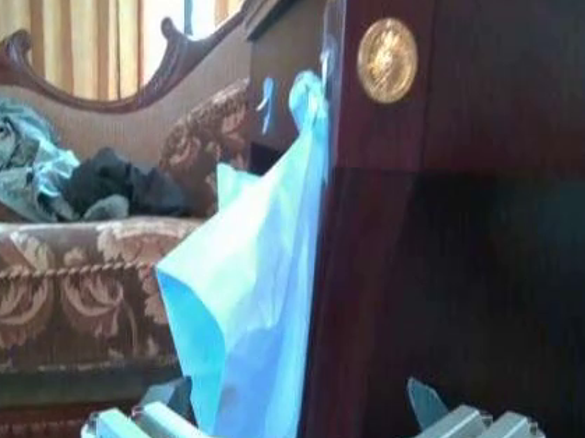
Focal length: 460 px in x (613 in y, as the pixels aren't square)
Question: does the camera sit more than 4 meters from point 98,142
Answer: nope

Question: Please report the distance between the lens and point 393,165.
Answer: roughly 34.1 centimeters

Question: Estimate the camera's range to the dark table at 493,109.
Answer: roughly 35.6 centimeters

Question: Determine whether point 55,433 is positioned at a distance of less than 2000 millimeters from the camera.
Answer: yep

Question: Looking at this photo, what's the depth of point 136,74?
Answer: roughly 243.3 centimeters

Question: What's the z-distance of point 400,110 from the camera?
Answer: roughly 33.4 centimeters

